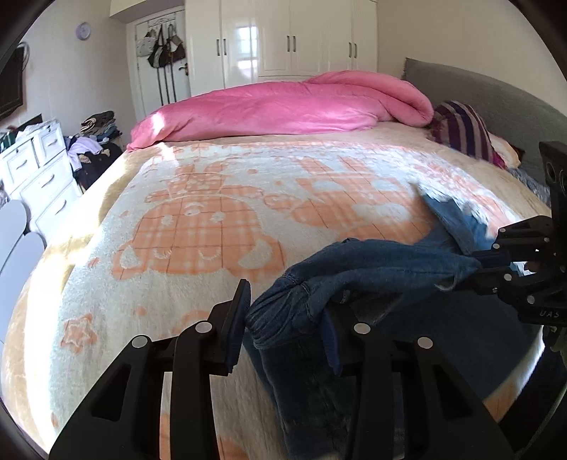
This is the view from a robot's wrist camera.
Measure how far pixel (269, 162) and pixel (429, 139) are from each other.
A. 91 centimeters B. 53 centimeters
A
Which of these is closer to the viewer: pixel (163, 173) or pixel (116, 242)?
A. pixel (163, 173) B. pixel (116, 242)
B
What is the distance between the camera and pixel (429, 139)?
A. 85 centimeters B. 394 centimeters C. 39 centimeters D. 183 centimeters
A
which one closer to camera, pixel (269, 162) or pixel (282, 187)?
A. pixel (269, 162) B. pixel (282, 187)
B
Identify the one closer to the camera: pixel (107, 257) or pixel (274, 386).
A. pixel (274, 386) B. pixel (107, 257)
A
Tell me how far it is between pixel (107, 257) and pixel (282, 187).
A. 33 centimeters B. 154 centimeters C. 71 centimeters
A
